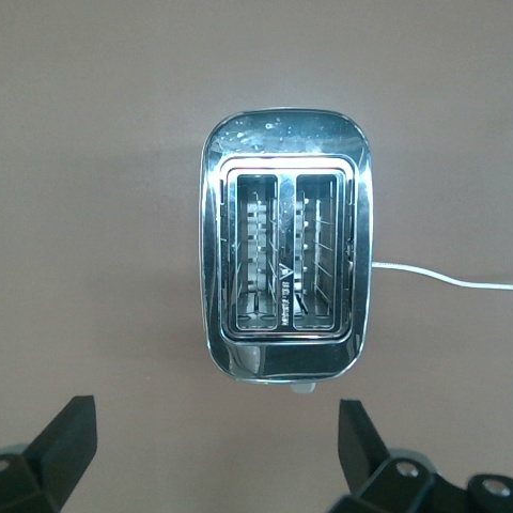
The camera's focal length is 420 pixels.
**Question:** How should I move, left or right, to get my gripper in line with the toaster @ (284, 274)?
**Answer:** right

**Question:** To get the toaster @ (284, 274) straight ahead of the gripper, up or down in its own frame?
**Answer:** It's up in the gripper's frame.

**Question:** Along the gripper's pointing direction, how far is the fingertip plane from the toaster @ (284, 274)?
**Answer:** 0.215 metres more.

